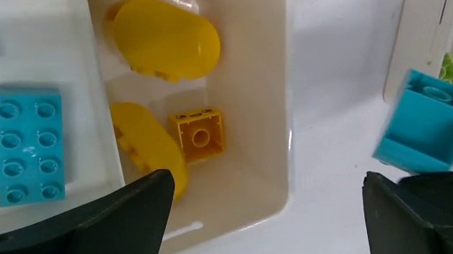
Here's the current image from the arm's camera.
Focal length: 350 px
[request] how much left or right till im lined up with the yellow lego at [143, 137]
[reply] 7.2 cm left.
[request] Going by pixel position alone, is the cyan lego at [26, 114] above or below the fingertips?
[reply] Above.
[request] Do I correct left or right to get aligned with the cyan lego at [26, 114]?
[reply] Left.
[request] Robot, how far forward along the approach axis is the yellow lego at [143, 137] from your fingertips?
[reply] 4.7 cm.
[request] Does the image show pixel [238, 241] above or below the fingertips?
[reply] Below.
